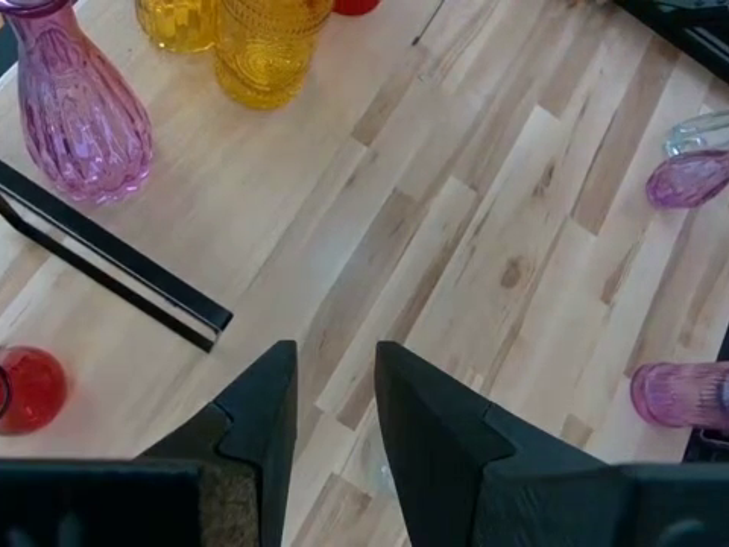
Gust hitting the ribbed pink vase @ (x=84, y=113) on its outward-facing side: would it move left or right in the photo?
right

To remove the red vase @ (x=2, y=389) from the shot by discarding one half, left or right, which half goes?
left

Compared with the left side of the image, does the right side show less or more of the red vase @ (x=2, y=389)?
less

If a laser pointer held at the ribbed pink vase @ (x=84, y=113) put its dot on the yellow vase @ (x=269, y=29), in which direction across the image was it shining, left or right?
right

